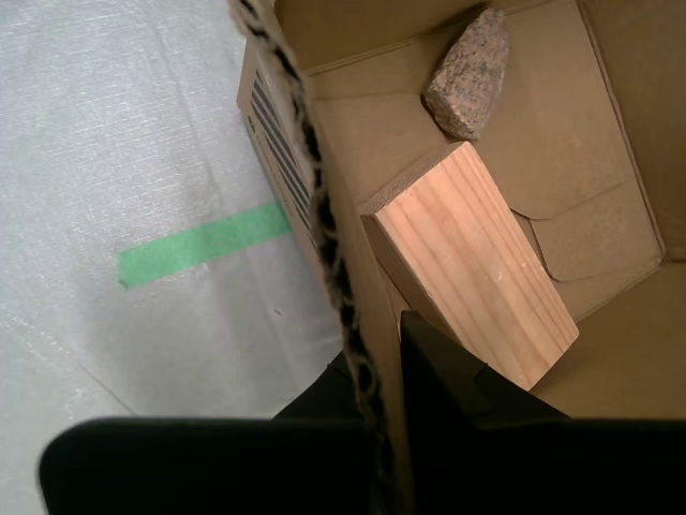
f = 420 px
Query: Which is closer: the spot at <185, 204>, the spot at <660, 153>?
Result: spot at <185, 204>
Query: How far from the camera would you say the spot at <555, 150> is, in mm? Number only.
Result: 257
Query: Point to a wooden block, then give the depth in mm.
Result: <472, 269>, 200 millimetres
